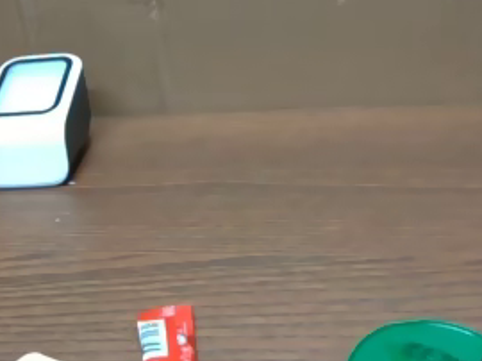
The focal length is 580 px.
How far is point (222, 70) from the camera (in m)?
0.626
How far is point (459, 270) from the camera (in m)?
0.367
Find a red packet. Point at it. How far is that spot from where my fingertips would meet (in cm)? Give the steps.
Where the fingertips would meet: at (206, 351), depth ≈ 9.5 cm
Red packet: at (166, 327), depth ≈ 34.2 cm
Forward = object depth - fingertip depth = 34.2 - 9.5 = 24.7 cm
Right of the fingertips ≈ -2.4 cm
Down from the fingertips ≈ 7.7 cm
Total distance = √(forward² + right² + down²) = √(24.7² + (-2.4)² + 7.7²) = 26.0 cm
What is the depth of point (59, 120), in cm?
51.2
